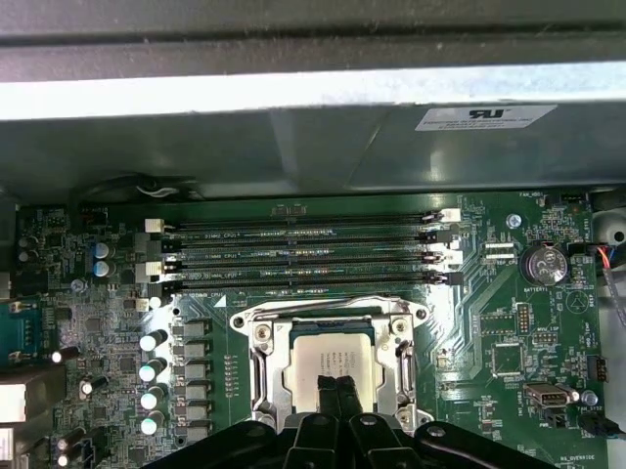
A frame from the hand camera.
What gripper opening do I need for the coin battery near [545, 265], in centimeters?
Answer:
2.4
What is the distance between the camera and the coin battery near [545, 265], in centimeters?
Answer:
19.8
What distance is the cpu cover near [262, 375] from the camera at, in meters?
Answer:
0.193
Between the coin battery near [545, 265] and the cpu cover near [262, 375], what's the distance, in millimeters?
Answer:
155
